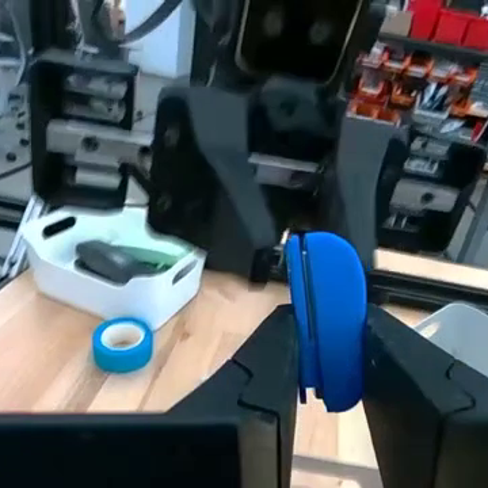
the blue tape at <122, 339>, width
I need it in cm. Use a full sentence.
The real width of the blue tape at <122, 339> is roughly 5.9 cm.
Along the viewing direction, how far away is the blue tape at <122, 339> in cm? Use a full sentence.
Measured from the camera, the blue tape at <122, 339> is 47.1 cm away.
